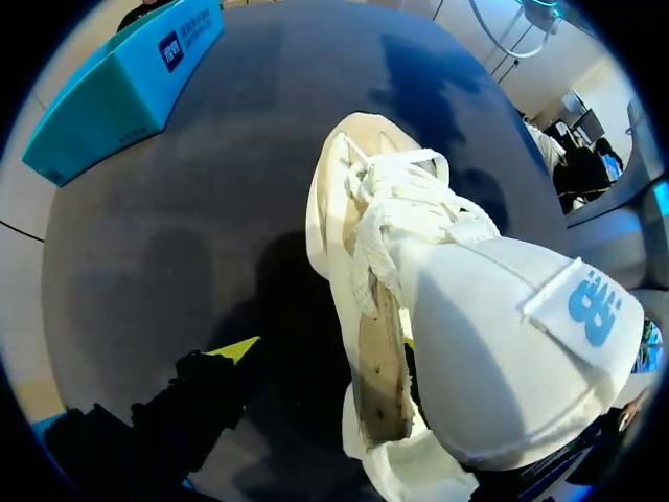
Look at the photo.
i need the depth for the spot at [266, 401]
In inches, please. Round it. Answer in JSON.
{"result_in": 6}

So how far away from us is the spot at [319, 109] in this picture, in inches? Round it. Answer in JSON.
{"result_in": 8}

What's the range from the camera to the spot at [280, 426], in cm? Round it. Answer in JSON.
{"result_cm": 14}

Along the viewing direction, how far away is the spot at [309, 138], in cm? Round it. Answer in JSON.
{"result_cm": 19}

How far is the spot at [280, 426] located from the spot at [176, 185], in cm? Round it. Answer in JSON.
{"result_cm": 24}

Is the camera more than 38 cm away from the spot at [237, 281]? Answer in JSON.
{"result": false}

